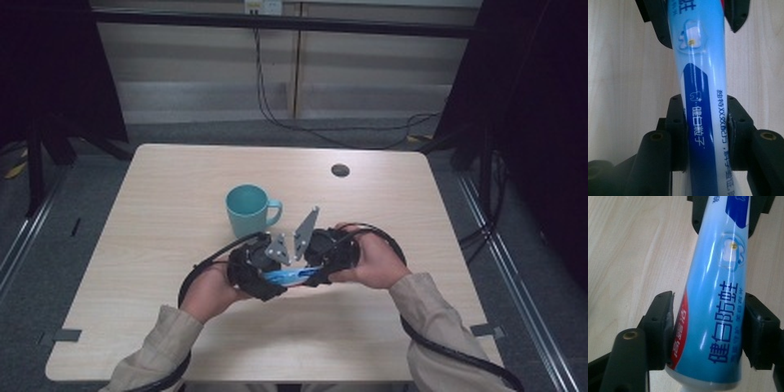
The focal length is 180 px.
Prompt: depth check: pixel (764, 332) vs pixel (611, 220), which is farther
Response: Pixel (611, 220).

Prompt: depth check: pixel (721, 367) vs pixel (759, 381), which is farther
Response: Pixel (759, 381).

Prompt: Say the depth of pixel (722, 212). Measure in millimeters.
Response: Around 68 mm.

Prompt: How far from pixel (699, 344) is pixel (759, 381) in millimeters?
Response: Around 105 mm.

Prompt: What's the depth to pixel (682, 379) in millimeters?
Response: Around 71 mm.

